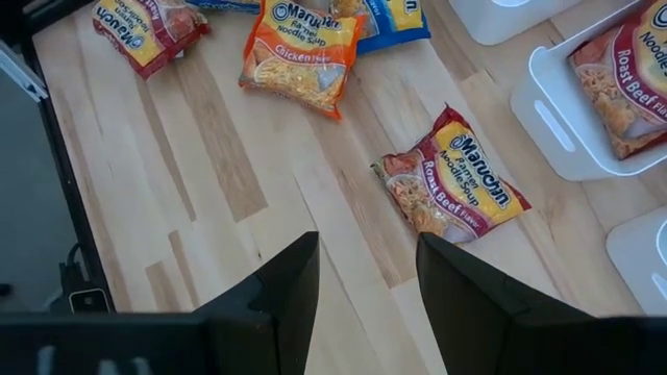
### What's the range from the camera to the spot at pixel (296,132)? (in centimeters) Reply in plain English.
Approximately 41.4 centimetres.

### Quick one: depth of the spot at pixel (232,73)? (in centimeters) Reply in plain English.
44.0 centimetres from the camera.

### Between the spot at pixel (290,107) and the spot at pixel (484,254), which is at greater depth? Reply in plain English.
Probably the spot at pixel (290,107).

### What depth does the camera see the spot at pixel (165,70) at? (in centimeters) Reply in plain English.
Somewhere near 45.5 centimetres.

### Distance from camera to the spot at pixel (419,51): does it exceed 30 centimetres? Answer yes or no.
Yes

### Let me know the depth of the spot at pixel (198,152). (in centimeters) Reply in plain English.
I'd say 42.9 centimetres.

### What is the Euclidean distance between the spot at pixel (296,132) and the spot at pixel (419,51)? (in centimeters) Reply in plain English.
~18.1 centimetres

